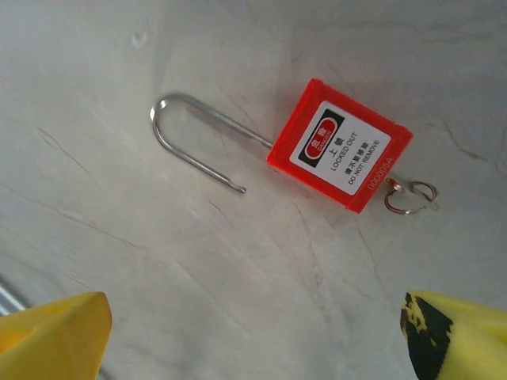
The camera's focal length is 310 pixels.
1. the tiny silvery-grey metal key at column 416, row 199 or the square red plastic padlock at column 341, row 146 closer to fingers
Closer one's the square red plastic padlock.
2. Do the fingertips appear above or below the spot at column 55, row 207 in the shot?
In the shot, the fingertips are below the spot at column 55, row 207.
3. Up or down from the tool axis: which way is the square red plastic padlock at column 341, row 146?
You'd move up.
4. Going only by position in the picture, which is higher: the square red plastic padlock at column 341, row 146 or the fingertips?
In the picture, the square red plastic padlock at column 341, row 146 appears higher than the fingertips.
